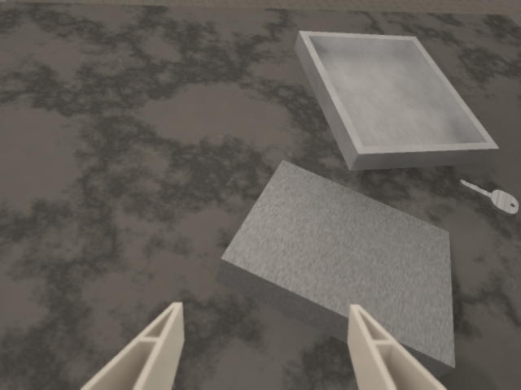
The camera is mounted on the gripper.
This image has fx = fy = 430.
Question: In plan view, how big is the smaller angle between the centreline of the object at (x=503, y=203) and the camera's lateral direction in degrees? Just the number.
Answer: 28

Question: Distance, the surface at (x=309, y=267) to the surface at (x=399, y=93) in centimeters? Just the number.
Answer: 24

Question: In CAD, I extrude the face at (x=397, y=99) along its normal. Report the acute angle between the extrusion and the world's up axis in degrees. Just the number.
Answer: 0

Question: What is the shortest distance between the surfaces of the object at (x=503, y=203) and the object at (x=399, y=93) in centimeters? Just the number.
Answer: 2

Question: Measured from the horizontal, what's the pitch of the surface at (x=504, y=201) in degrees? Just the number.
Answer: 0

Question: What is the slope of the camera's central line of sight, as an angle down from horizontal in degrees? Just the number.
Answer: 50

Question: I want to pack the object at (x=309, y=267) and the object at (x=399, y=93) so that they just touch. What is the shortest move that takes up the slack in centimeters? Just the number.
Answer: 2

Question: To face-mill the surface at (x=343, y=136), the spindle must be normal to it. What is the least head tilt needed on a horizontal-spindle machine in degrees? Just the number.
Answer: 1

